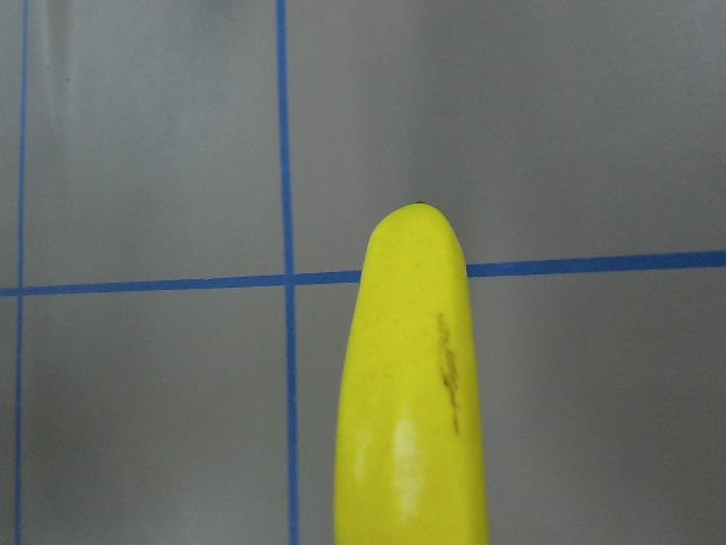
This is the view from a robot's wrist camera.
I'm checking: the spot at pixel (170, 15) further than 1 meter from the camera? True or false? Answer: False
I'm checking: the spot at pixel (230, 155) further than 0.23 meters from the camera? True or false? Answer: True
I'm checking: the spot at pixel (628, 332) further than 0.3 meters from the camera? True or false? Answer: True
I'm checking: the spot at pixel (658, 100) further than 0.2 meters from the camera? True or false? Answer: True
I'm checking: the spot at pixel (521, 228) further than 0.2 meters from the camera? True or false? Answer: True
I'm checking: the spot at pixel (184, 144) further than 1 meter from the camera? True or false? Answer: False
